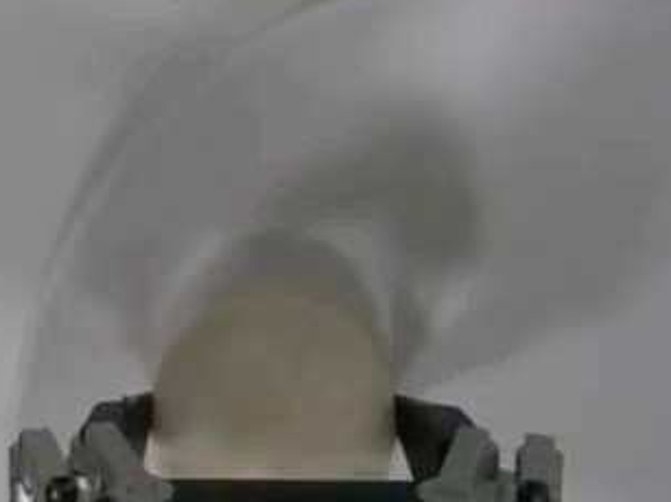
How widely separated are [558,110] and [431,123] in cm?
4.0

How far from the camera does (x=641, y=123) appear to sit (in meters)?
0.238

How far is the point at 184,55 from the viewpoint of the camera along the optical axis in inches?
9.48

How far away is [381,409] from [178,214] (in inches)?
3.57

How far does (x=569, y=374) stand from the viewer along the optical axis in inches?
9.76

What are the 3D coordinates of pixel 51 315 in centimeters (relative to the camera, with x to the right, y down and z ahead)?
(-9.0, 2.0, 21.6)

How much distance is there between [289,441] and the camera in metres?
0.229

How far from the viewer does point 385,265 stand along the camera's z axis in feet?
0.791

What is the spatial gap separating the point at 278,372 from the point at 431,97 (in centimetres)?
10.0

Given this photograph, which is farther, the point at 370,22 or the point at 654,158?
the point at 654,158

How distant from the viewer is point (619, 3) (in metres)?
0.224

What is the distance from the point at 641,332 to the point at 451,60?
10.9 centimetres

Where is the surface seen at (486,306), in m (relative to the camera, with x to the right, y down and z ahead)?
(0.049, 0.018, 0.245)

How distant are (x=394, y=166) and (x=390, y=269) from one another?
0.034 m

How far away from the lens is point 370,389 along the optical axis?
236 mm

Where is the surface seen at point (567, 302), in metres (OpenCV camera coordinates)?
(0.075, 0.017, 0.246)

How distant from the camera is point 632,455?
251mm

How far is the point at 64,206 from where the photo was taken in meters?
0.240

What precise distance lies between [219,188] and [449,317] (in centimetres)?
8.7
